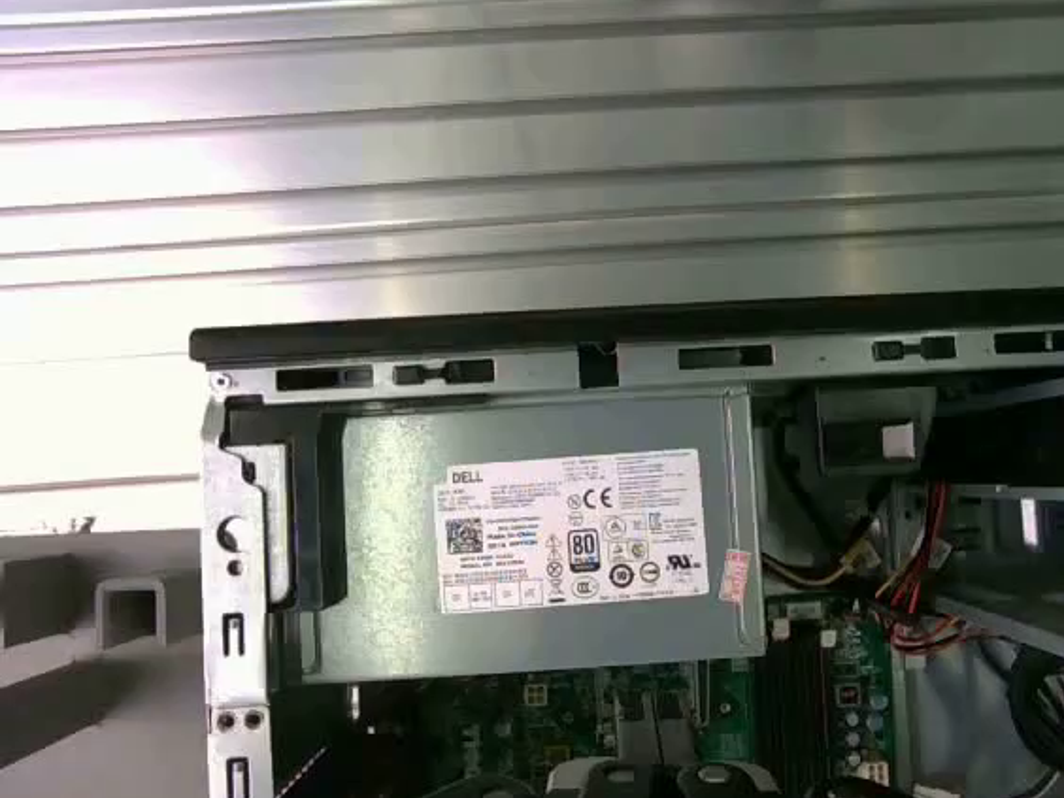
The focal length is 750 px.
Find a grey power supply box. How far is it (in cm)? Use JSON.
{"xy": [551, 534], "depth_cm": 21.5}
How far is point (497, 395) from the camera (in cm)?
21.1
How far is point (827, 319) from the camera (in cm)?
21.0
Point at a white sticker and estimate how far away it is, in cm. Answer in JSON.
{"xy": [600, 527], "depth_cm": 21.6}
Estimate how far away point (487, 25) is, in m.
0.387
